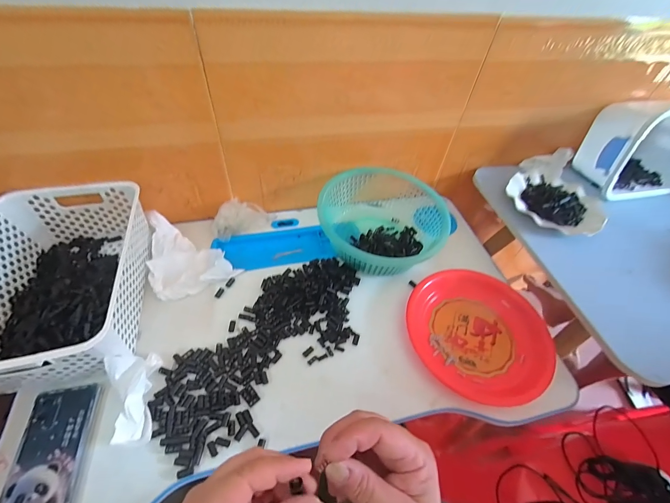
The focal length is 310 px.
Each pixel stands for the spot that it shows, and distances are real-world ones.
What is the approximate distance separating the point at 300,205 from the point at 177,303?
315 mm

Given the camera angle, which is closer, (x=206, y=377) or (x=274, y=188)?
(x=206, y=377)

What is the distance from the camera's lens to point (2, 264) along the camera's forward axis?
482 mm

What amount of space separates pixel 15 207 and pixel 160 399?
1.323 ft

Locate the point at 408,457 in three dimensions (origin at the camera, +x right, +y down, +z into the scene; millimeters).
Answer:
(52, 144, 218)

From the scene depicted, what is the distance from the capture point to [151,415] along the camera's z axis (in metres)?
0.413

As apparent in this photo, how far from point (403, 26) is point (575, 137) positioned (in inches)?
22.28

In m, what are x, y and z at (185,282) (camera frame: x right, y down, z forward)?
(-0.260, 0.054, 0.540)

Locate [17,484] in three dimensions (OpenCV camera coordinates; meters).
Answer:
(-0.364, 0.267, 0.357)

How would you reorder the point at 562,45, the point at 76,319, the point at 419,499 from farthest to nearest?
the point at 562,45 > the point at 76,319 > the point at 419,499

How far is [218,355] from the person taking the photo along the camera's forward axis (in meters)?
0.468

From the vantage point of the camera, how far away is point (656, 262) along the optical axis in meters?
0.692

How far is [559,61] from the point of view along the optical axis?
0.600m

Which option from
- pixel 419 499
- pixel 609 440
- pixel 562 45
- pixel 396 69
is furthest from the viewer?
pixel 609 440

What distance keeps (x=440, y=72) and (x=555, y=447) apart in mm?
759

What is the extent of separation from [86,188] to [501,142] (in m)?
0.845

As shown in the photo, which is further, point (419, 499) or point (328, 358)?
point (328, 358)

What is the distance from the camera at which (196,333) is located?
1.602 feet

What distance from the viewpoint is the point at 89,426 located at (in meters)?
0.399

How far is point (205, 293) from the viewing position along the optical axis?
1.753 ft

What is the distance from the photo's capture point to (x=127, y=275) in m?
0.458

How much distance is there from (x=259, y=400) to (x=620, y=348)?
0.830 metres

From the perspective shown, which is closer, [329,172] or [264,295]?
[264,295]
